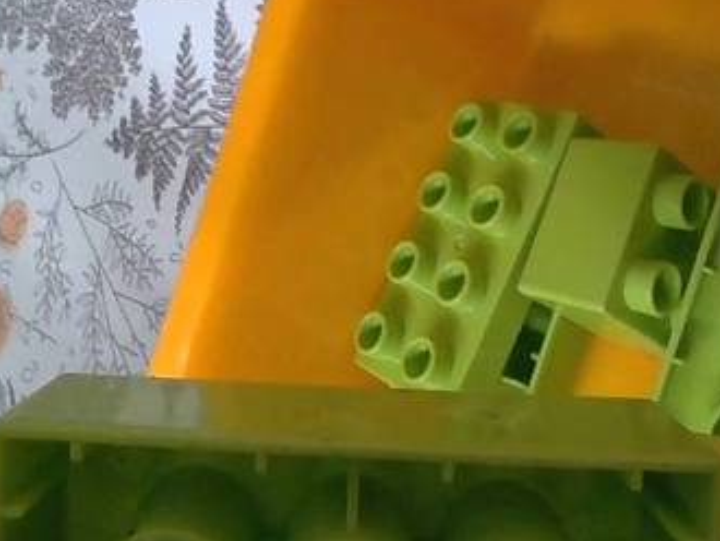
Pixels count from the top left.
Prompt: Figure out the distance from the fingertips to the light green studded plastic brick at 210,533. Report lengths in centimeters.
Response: 2.3 cm

